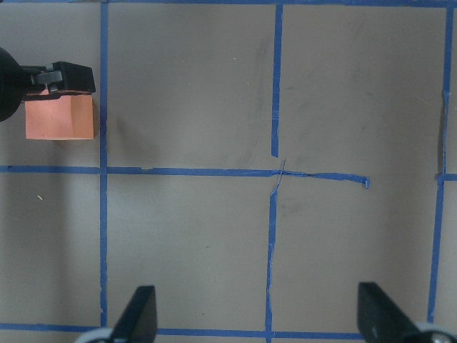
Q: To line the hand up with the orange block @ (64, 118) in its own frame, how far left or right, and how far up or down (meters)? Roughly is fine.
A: left 0.22, up 0.10
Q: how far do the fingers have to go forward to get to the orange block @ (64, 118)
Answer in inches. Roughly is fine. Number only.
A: 10
